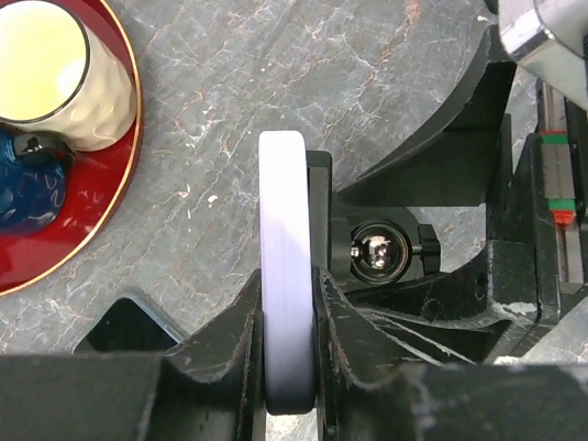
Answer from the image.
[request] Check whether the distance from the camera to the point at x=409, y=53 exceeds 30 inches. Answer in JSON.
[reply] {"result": false}
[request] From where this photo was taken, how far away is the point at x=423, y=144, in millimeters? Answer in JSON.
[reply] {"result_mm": 192}
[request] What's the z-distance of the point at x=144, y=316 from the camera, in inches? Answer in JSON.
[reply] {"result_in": 13.5}
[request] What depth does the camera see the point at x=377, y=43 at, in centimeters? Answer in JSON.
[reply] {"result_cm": 35.7}
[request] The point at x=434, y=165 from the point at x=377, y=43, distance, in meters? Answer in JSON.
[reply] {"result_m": 0.196}
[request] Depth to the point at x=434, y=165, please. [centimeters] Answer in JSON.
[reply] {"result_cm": 20.3}
